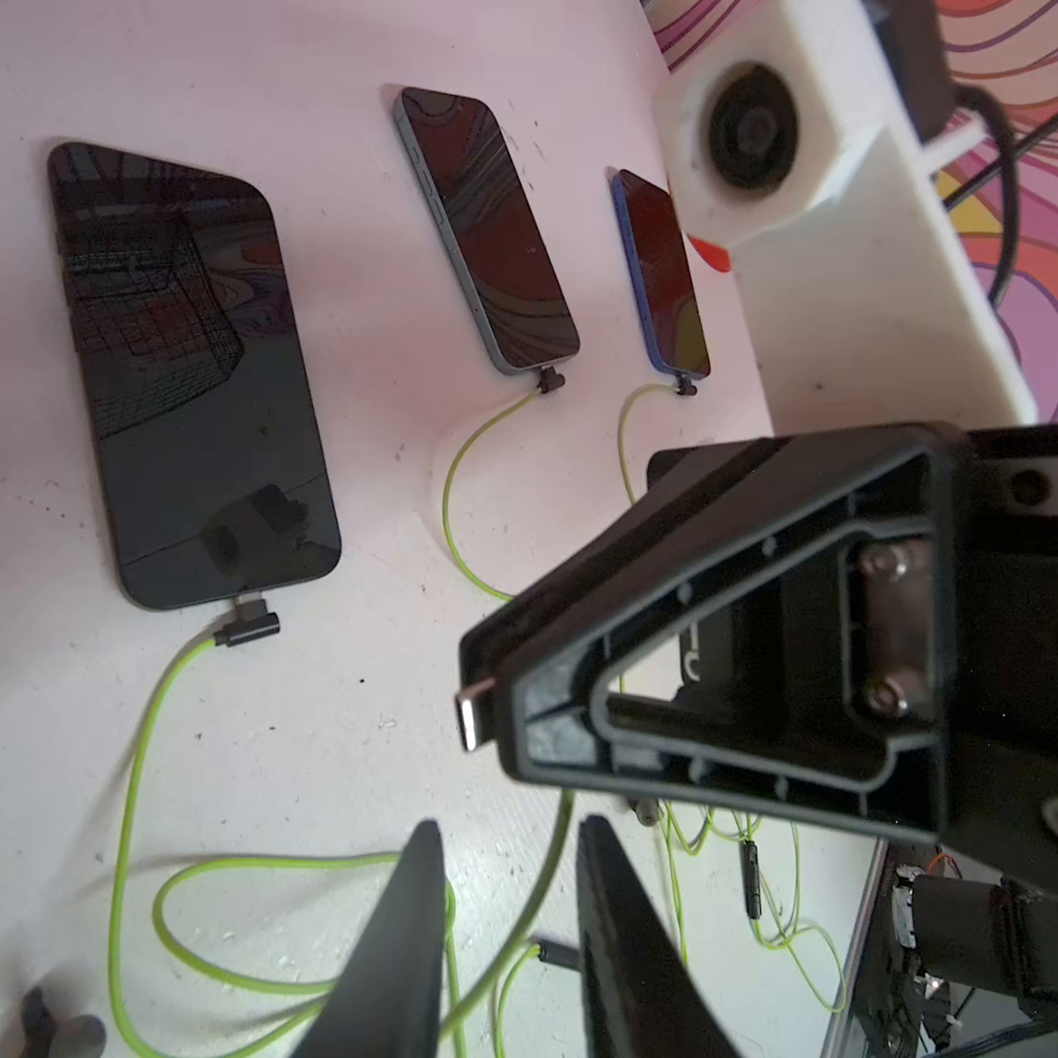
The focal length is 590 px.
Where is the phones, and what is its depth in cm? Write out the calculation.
Location: (198, 386)
Opposite edges: (148, 157), (237, 595)
Size in the image = √((237 - 148)² + (595 - 157)²) = 447 px
Physical size ≈ 15.0 cm
Distance = focal length × physical size / size in the image = 590 × 15.0 / 447 = 19.8 cm
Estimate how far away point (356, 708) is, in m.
0.218
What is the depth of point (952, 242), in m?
0.106
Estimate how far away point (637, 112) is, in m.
0.496
